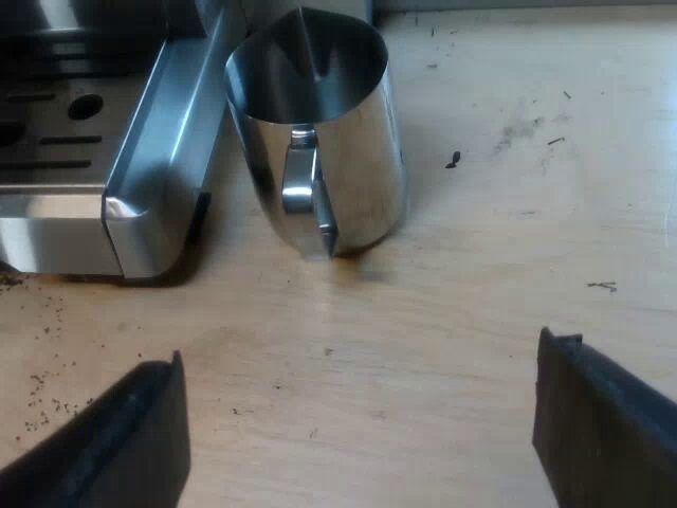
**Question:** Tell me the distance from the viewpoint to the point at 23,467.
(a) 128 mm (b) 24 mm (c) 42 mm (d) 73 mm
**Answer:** d

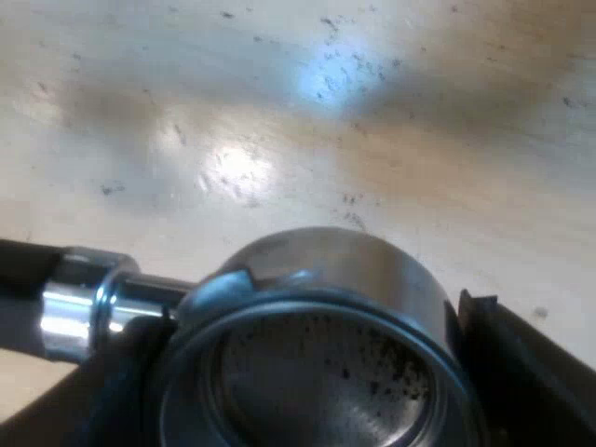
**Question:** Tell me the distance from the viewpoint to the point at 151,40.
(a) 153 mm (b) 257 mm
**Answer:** b

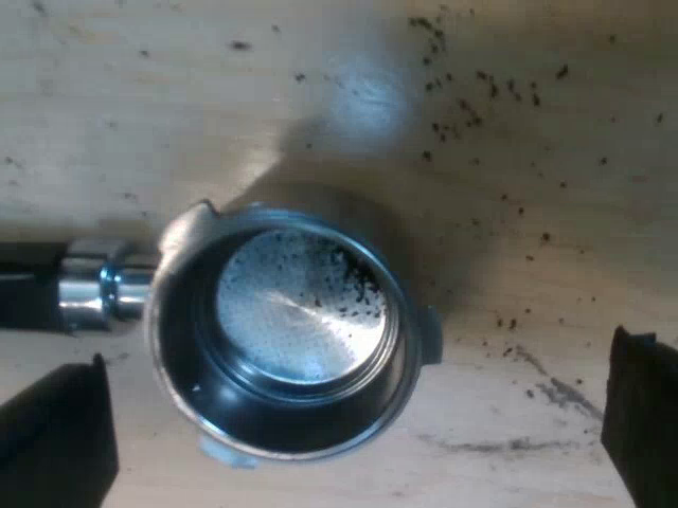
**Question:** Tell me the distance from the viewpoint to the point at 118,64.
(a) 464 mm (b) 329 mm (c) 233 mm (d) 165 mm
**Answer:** d

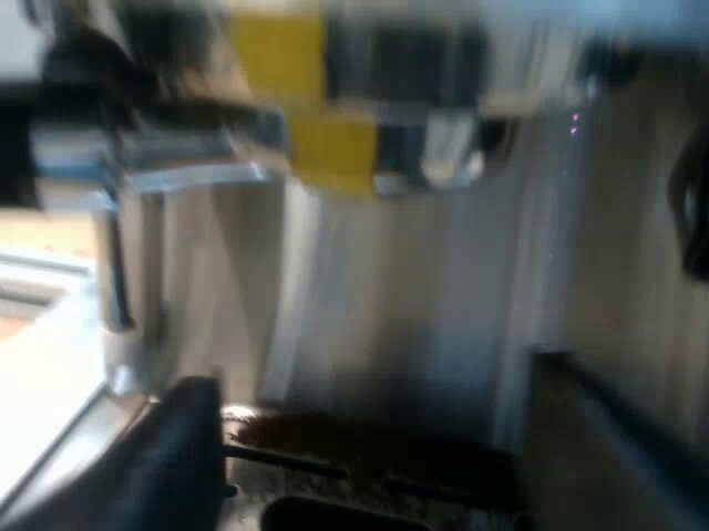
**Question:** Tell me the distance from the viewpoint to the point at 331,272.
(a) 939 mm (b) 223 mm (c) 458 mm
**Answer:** b

